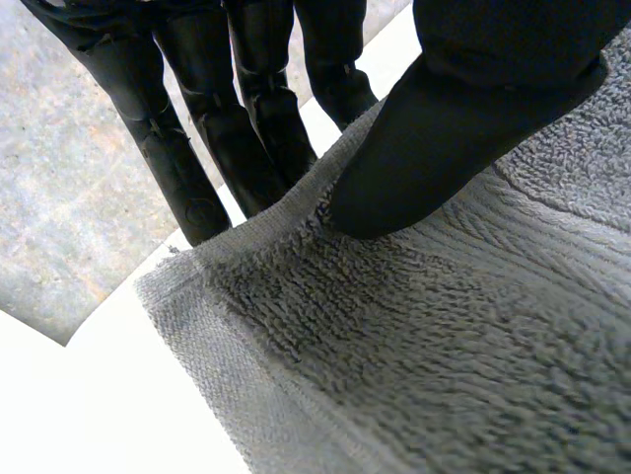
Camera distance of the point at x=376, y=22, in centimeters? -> 61.6
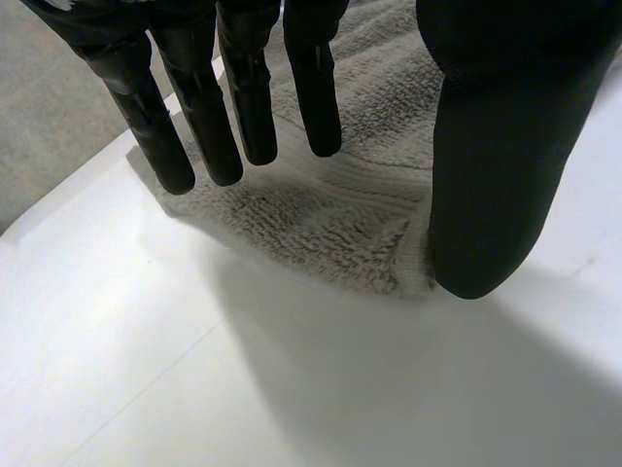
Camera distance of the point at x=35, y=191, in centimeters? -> 57.8
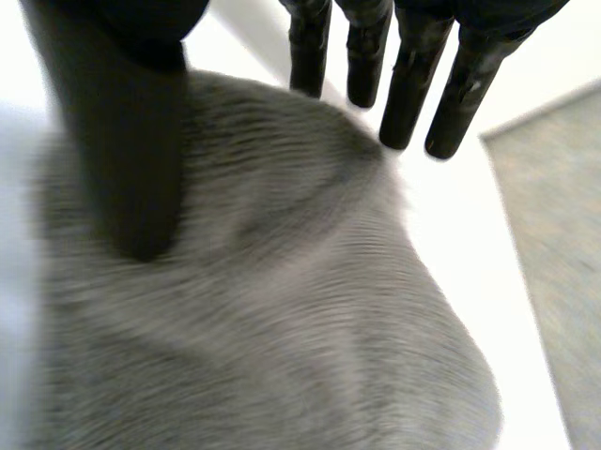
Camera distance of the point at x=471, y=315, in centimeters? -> 42.5
